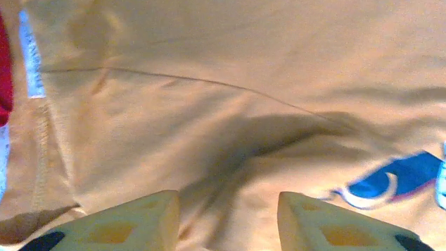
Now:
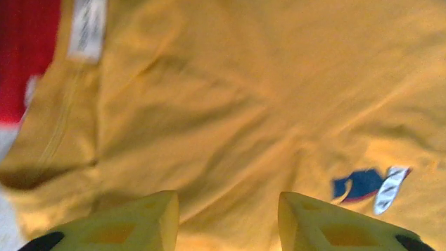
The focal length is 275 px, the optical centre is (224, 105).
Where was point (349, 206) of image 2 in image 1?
[402, 202]
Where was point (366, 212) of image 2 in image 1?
[429, 207]
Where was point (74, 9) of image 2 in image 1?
[23, 49]
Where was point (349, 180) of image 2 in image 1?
[391, 172]
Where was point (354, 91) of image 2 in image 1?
[363, 60]
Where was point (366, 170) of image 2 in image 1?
[413, 154]
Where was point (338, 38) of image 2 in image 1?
[322, 3]
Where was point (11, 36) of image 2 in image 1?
out of view
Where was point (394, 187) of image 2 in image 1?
out of view
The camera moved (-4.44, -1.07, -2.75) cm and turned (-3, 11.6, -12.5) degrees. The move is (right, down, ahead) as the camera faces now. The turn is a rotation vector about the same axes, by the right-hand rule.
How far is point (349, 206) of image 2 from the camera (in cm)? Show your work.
Same point in image 1: (402, 202)
Lens distortion: small
Corrected for the turn = (402, 202) rotated by (3, -11.6, 12.5) degrees = (309, 205)
Parallax in x = 309 - 349 = -40 px
Pixels from centre = 309 - 224 = 85 px
Depth = (focal length * move right - pixels from centre * move ahead) / parallax = (275 * (-4.44) - 85 * (-2.75)) / (-40) = (-1221 - (-233.75)) / (-40) = -987.25 / (-40) = 24.7 cm
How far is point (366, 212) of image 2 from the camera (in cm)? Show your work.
Same point in image 1: (429, 207)
Lens distortion: small
Corrected for the turn = (429, 207) rotated by (3, -11.6, 12.5) degrees = (329, 212)
Parallax in x = 329 - 366 = -37 px
Pixels from centre = 329 - 224 = 105 px
Depth = (focal length * move right - pixels from centre * move ahead) / parallax = (275 * (-4.44) - 105 * (-2.75)) / (-37) = (-1221 - (-288.75)) / (-37) = -932.25 / (-37) = 25.2 cm
